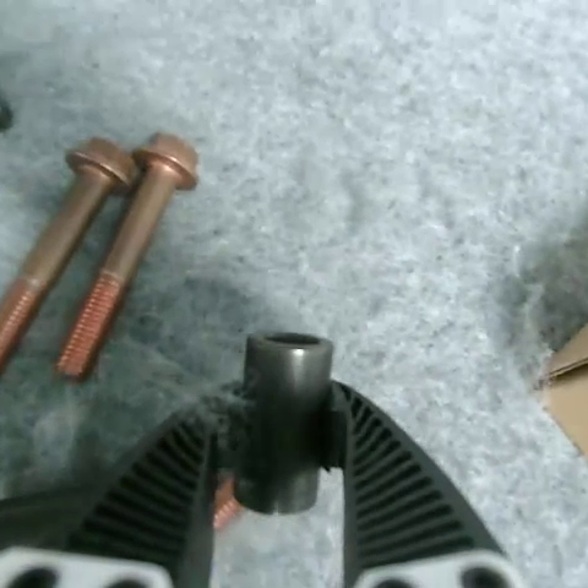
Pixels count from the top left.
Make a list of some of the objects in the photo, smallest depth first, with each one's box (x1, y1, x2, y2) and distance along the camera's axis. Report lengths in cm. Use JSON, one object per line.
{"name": "copper bolt", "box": [213, 479, 243, 530], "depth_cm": 13.7}
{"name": "copper bolt", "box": [58, 134, 197, 379], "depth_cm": 15.6}

